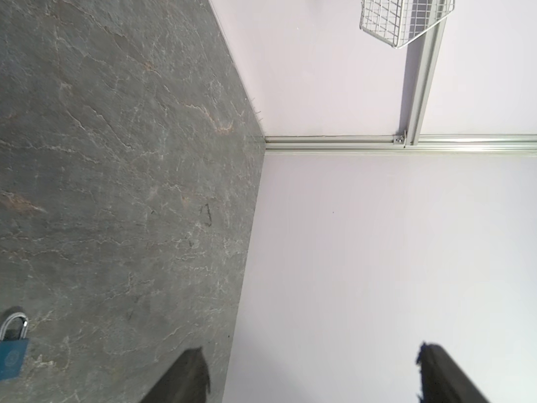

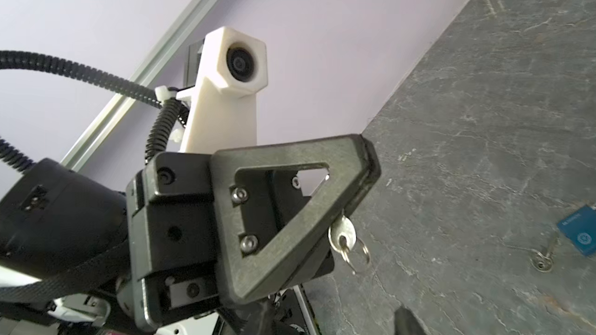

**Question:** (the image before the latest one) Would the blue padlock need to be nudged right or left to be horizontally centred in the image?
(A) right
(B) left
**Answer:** (A)

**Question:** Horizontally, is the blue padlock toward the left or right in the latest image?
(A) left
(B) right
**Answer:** (B)

